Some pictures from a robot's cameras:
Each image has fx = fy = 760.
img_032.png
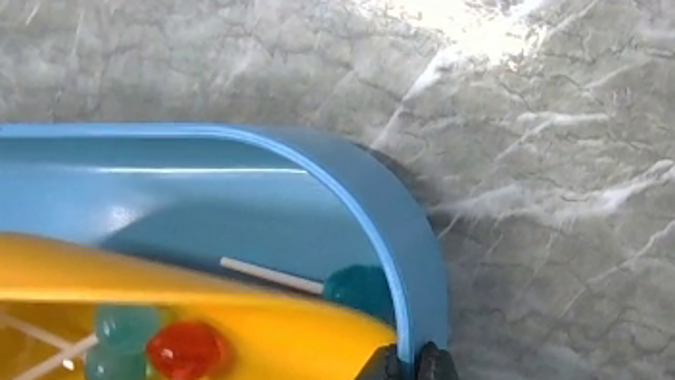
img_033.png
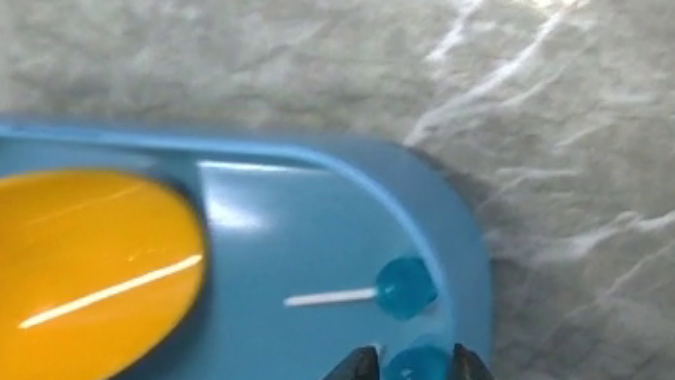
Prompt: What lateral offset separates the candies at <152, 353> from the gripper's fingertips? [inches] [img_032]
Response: 2.5 inches left to line up with the candies at <152, 353>.

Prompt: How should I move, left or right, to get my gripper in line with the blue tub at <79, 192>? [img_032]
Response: Easy: left.

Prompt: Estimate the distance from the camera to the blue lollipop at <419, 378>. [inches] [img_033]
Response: That's 7.4 inches.

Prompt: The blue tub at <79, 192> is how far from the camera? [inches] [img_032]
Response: Roughly 7.4 inches.

